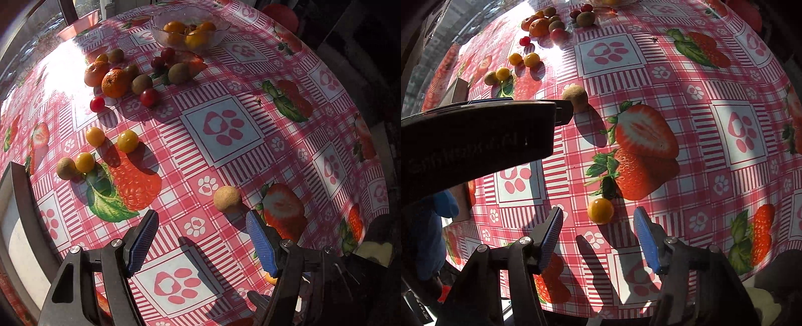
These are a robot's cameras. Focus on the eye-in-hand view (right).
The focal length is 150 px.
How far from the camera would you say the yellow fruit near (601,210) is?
4.5 inches
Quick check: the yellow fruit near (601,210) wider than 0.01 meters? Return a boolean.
true
